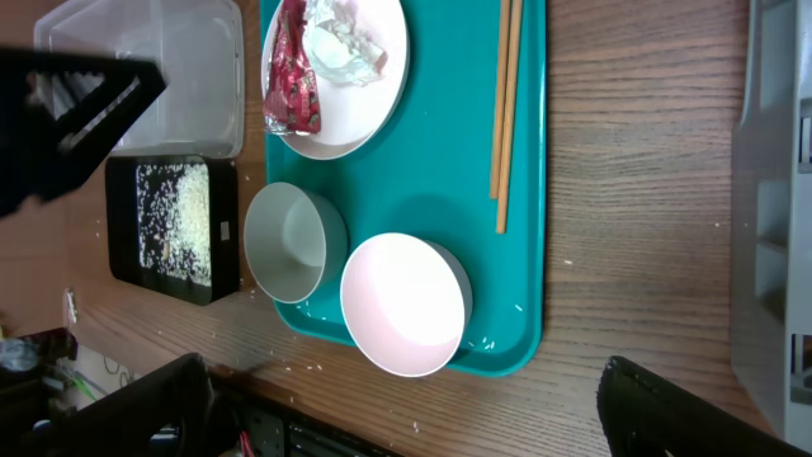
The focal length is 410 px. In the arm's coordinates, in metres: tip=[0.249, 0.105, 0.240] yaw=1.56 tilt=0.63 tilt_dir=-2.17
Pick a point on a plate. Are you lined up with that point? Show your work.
Plate: at (357, 107)
Where the gripper would land if lowered vertically: (575, 247)
Error right in the picture ≈ -0.203 m
Error up in the picture ≈ 0.120 m
Picture right, in the arm's axes = (cos(yaw), sin(yaw)) = (cos(1.56), sin(1.56)) = (0.011, 1.000)
Picture up, in the arm's axes = (-sin(yaw), cos(yaw)) = (-1.000, 0.011)
Move = error right × picture right + error up × picture up = -0.203 × (0.011, 1.000) + 0.120 × (-1.000, 0.011) = (-0.122, -0.202) m
Goal = tip + move = (0.249, 0.105) + (-0.122, -0.202) = (0.127, -0.097) m
Distance to move = √((-0.122)² + (-0.202)²) = 0.236 m
Lined up (within 0.02 m)? 0.236 ≥ 0.02, so no
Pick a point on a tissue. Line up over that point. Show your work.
Tissue: at (343, 55)
Where the gripper would land if lowered vertically: (575, 247)
Error right in the picture ≈ -0.186 m
Error up in the picture ≈ 0.156 m
Picture right, in the arm's axes = (cos(yaw), sin(yaw)) = (cos(1.56), sin(1.56)) = (0.011, 1.000)
Picture up, in the arm's axes = (-sin(yaw), cos(yaw)) = (-1.000, 0.011)
Move = error right × picture right + error up × picture up = -0.186 × (0.011, 1.000) + 0.156 × (-1.000, 0.011) = (-0.158, -0.184) m
Goal = tip + move = (0.249, 0.105) + (-0.158, -0.184) = (0.091, -0.079) m
Distance to move = √((-0.158)² + (-0.184)²) = 0.243 m
Lined up before the move (within 0.02 m)? 0.243 ≥ 0.02, so no
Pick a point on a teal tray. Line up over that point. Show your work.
Teal tray: at (407, 185)
Where the gripper would land if lowered vertically: (575, 247)
Error right in the picture ≈ -0.147 m
Error up in the picture ≈ 0.044 m
Picture right, in the arm's axes = (cos(yaw), sin(yaw)) = (cos(1.56), sin(1.56)) = (0.011, 1.000)
Picture up, in the arm's axes = (-sin(yaw), cos(yaw)) = (-1.000, 0.011)
Move = error right × picture right + error up × picture up = -0.147 × (0.011, 1.000) + 0.044 × (-1.000, 0.011) = (-0.046, -0.147) m
Goal = tip + move = (0.249, 0.105) + (-0.046, -0.147) = (0.203, -0.042) m
Distance to move = √((-0.046)² + (-0.147)²) = 0.154 m
Lined up before the move (within 0.02 m)? 0.154 ≥ 0.02, so no
